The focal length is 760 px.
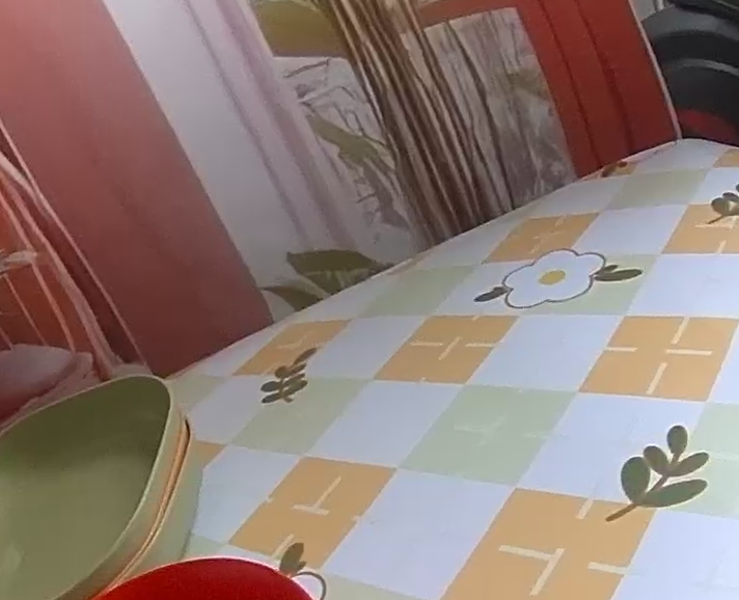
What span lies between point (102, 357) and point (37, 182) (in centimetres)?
16.0

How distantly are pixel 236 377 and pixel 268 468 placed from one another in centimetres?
10.7

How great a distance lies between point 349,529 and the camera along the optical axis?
0.294 metres

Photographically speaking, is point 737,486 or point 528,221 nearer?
point 737,486

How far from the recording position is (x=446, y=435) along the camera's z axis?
0.323 metres

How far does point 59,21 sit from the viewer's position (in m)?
0.515

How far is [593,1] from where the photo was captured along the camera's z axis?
608mm

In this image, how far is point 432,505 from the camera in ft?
0.948

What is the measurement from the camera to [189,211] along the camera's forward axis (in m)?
0.601

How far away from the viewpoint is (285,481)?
0.340 m

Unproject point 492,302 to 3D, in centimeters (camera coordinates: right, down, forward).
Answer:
(6.4, 0.0, 40.6)

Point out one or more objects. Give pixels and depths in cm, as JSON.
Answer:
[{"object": "backdrop", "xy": [22, 39], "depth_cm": 51.0}, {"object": "table", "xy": [614, 474], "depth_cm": 26.3}]

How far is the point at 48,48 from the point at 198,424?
0.311 m

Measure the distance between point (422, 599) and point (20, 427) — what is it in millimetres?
254

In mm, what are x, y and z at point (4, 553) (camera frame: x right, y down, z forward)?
(-190, 127, 357)

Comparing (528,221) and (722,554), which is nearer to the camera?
(722,554)

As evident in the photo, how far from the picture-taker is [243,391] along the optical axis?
0.433m

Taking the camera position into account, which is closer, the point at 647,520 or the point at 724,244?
the point at 647,520
